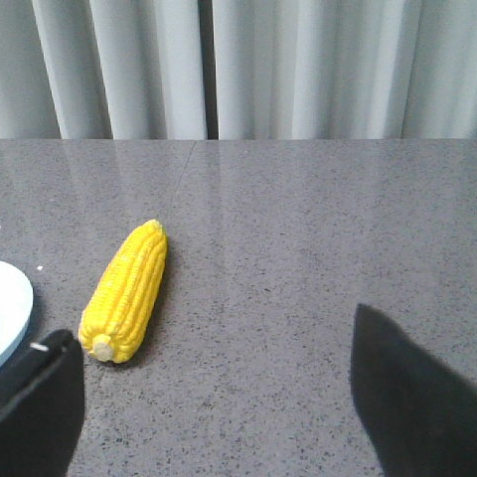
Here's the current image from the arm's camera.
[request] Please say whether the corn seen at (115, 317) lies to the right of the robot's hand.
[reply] no
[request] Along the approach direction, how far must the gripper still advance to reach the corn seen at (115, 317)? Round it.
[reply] approximately 9 in
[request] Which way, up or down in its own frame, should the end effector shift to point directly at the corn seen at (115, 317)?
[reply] down
